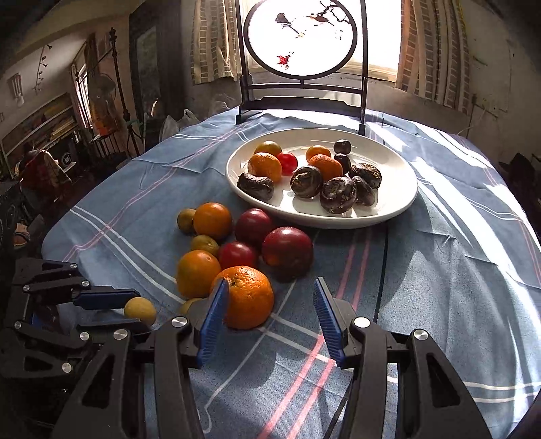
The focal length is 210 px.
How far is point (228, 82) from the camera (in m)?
1.14
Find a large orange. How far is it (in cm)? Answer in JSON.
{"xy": [248, 296], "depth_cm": 12.6}
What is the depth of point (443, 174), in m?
0.30
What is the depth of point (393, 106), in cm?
87.1
